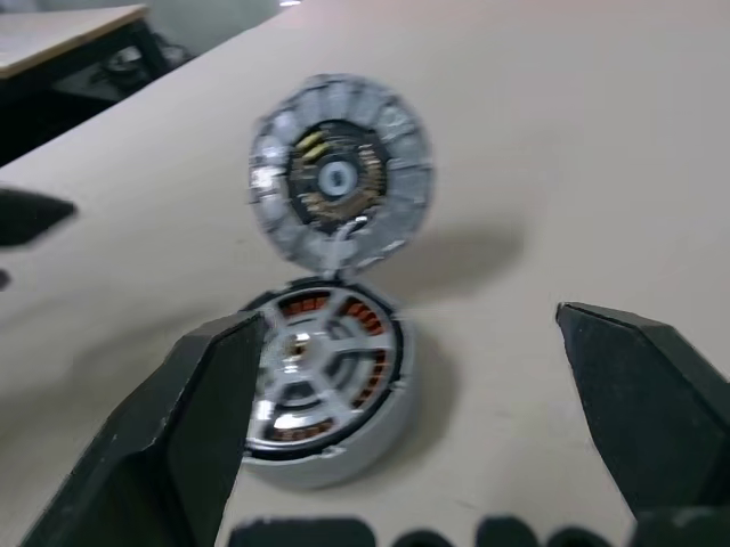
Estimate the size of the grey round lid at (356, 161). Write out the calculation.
Real size ~ 8.8 cm
Opposite edges: (266, 232), (414, 116)
Size in pixels = sqrt((414 - 266)**2 + (232 - 116)**2) = 188 px
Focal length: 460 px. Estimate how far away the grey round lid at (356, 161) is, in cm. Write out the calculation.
Distance = focal length * real size / size in pixels = 460 * 8.8 / 188 = 21.5 cm
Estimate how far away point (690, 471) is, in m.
0.063
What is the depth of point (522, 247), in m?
0.242
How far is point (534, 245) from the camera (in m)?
0.241
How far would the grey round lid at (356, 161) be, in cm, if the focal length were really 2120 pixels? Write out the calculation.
Distance = focal length * real size / size in pixels = 2120 * 8.8 / 188 = 99.2 cm
